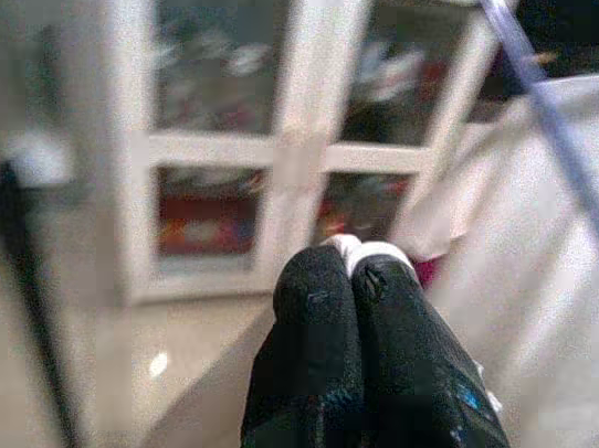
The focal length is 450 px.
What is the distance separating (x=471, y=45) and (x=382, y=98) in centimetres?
20.1

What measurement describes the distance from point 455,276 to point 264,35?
1.847 feet

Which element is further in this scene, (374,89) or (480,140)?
(374,89)

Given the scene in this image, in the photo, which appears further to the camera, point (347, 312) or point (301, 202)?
point (301, 202)

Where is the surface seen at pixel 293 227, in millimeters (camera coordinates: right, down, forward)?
(-12, 10, 1022)

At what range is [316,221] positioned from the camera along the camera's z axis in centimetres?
106.8

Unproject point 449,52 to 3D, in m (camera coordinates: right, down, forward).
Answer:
(0.309, -0.353, 0.922)

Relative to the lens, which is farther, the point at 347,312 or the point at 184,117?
the point at 184,117

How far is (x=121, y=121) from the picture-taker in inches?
31.47

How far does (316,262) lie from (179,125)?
84.4cm

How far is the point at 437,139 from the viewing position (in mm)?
1008

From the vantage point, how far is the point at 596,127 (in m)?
0.460

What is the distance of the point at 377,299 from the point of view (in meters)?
0.074

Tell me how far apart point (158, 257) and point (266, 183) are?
33.5cm

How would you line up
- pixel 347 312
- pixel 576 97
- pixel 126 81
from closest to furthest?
pixel 347 312 → pixel 576 97 → pixel 126 81

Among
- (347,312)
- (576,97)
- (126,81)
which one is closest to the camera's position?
(347,312)

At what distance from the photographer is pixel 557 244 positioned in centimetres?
51.6

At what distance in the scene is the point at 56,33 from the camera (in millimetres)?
982

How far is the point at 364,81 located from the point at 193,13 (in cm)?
35.6

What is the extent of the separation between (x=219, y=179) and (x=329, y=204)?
26.1 cm

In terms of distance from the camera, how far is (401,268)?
83 millimetres

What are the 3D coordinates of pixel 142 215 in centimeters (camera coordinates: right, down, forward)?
(-31.2, -1.6, 90.4)

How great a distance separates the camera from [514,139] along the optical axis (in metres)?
0.486
